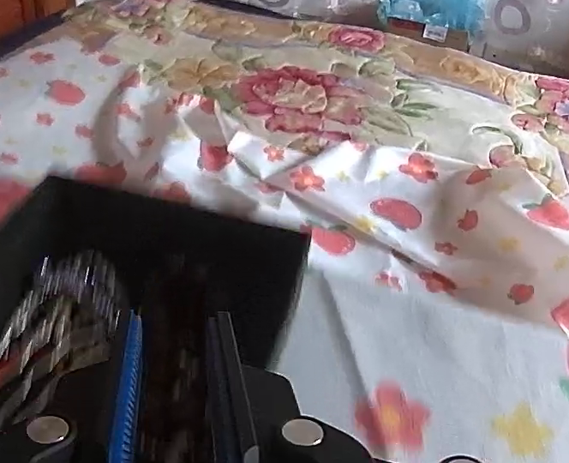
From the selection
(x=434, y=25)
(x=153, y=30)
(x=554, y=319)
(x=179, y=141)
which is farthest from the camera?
(x=434, y=25)

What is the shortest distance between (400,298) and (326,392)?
2.80 inches

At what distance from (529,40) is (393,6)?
0.535 metres

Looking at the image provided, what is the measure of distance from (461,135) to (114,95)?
667 mm

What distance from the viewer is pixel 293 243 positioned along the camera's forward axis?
0.706 feet

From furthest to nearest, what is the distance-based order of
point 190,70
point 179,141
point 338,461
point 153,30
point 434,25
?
point 434,25 → point 153,30 → point 190,70 → point 179,141 → point 338,461

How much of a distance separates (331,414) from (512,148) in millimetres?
894

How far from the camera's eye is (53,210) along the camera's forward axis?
234mm

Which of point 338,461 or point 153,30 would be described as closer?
point 338,461

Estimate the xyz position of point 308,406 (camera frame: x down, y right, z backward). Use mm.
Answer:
(75, 12, -220)

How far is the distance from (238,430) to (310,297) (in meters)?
0.189

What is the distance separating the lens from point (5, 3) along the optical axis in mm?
1056

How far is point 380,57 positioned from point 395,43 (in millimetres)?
90

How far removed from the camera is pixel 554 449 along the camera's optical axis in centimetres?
20.9

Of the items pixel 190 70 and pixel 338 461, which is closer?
pixel 338 461

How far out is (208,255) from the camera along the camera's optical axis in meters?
0.232

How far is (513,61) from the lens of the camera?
5.851 feet

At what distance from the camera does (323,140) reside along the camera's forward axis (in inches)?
35.33

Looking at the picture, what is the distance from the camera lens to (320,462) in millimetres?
72

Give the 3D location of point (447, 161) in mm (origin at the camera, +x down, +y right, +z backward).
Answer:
(-116, 289, -891)

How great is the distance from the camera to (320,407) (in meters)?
0.220

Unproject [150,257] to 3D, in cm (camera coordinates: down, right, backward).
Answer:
(1.3, -6.2, -24.1)
